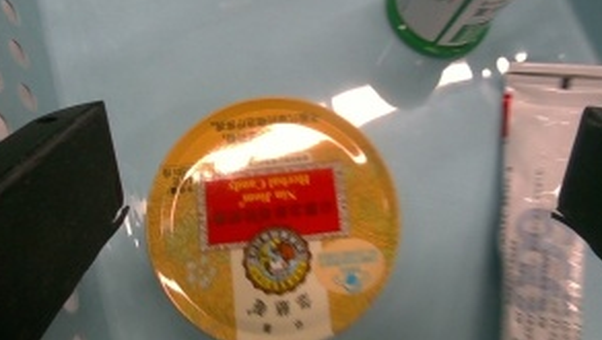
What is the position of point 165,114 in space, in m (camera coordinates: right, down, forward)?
(-0.046, -0.019, 0.154)

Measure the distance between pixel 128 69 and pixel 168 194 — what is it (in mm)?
59

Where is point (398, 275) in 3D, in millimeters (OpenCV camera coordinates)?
(31, 34, 144)

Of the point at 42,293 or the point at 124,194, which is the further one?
the point at 124,194

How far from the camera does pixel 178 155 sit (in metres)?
0.126

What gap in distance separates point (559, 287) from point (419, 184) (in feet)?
0.166

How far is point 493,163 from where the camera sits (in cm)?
15.3

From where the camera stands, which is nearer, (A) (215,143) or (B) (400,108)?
(A) (215,143)

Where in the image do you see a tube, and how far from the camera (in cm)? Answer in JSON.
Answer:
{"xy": [539, 244], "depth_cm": 13.2}

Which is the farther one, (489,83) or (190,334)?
(489,83)

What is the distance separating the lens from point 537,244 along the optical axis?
132 mm

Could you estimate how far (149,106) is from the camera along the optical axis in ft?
0.506

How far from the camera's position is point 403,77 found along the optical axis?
0.522 feet

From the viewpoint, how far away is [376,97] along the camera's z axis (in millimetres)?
157

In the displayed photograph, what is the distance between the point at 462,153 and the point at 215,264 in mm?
91

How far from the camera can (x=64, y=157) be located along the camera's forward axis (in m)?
0.069

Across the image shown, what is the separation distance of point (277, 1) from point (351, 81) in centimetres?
4.2

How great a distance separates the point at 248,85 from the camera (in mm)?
157
